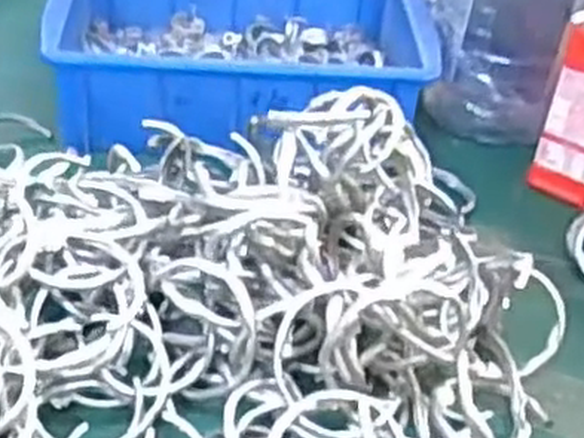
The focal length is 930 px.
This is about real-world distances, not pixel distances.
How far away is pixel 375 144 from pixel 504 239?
0.15 metres

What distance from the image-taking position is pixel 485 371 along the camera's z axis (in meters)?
0.47

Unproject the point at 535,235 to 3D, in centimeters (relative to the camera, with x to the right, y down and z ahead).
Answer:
(14.3, 1.0, 57.0)

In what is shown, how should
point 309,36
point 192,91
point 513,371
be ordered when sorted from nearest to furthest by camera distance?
point 513,371 → point 192,91 → point 309,36

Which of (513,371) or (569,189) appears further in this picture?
(569,189)

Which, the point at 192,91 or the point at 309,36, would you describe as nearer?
the point at 192,91

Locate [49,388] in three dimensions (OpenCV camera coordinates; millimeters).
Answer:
(-111, 78, 413)

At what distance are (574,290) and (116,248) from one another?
257mm

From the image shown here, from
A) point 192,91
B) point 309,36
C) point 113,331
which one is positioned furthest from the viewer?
point 309,36

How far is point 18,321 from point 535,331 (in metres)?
0.25

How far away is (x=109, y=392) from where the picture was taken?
42.2cm

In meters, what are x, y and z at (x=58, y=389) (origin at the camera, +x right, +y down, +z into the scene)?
(-0.107, 0.079, 0.415)

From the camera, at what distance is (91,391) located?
420 mm

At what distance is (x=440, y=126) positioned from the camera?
0.64m

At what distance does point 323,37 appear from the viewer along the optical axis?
687mm

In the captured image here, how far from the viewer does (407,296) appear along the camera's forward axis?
40.1cm

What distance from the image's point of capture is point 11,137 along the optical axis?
0.58m

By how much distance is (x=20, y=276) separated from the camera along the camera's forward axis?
15.84 inches

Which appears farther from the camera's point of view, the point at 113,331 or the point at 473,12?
the point at 473,12

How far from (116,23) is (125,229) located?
1.024 feet

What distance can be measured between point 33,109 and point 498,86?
31.6cm

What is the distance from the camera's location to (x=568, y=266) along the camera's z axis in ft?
1.78

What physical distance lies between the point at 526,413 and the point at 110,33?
16.48 inches
